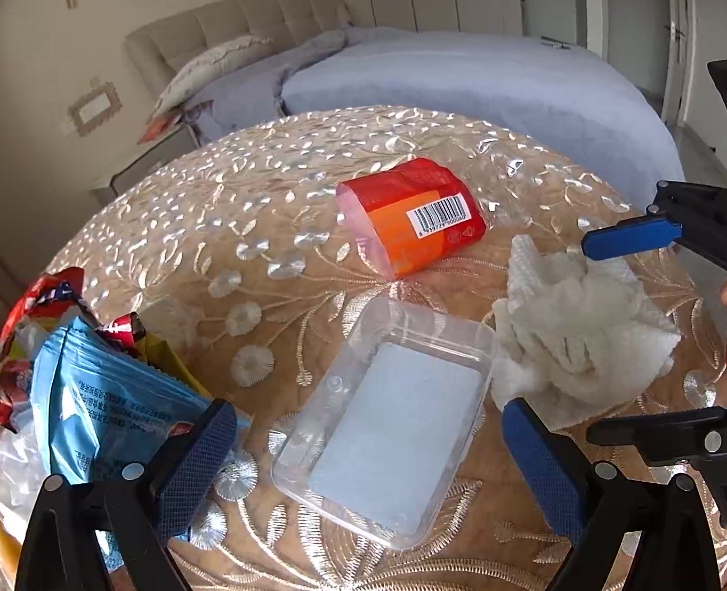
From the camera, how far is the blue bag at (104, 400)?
7.7 centimetres
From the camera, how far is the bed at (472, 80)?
65.2 centimetres
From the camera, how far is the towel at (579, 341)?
9.4 centimetres
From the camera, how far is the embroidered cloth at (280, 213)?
23.3 centimetres
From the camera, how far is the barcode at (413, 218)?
14.6 centimetres
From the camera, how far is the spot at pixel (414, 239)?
14.6 centimetres
